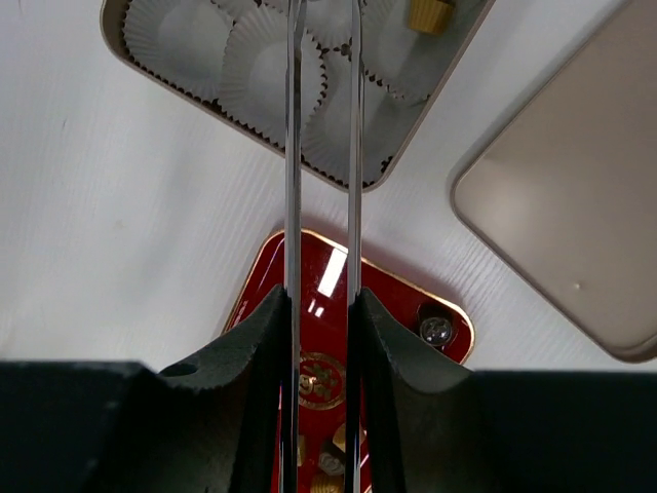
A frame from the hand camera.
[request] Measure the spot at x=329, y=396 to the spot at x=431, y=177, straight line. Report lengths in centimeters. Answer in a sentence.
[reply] The actual distance between the spot at x=329, y=396 and the spot at x=431, y=177 is close to 19.5 cm.
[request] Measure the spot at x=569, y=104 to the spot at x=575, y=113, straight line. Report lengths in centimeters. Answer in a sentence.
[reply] The actual distance between the spot at x=569, y=104 and the spot at x=575, y=113 is close to 0.7 cm.
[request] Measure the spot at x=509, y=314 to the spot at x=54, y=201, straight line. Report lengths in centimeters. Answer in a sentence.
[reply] The actual distance between the spot at x=509, y=314 and the spot at x=54, y=201 is close to 36.5 cm.
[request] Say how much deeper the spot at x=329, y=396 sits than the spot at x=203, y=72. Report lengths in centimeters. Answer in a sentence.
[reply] The spot at x=329, y=396 is more remote from the camera than the spot at x=203, y=72 by 6.4 cm.
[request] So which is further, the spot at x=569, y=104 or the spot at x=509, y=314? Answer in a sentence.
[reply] Between the spot at x=569, y=104 and the spot at x=509, y=314, the greater distance from the camera belongs to the spot at x=509, y=314.
